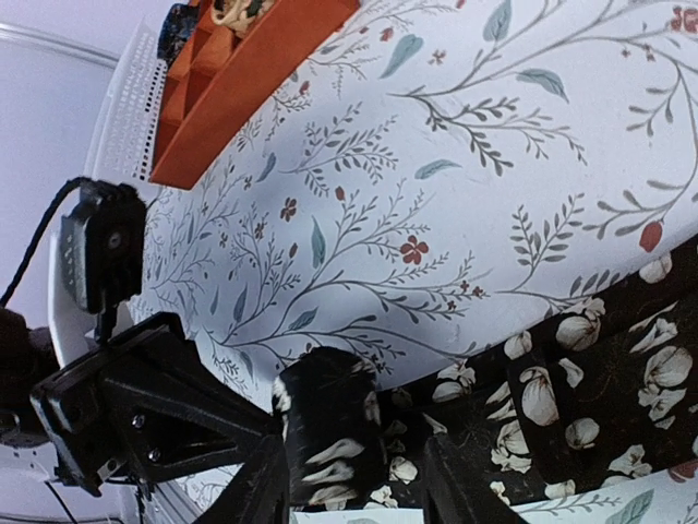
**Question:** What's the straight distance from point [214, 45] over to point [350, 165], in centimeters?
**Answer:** 22.4

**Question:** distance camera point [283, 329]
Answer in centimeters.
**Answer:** 22.9

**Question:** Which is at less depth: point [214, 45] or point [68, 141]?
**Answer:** point [214, 45]

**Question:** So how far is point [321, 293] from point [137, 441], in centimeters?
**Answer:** 12.6

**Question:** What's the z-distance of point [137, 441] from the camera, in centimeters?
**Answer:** 13.9

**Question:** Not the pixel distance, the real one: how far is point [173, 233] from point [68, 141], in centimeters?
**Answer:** 48.2

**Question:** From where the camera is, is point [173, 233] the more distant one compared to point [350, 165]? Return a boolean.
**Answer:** True

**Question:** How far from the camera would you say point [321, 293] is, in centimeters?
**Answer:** 20.8

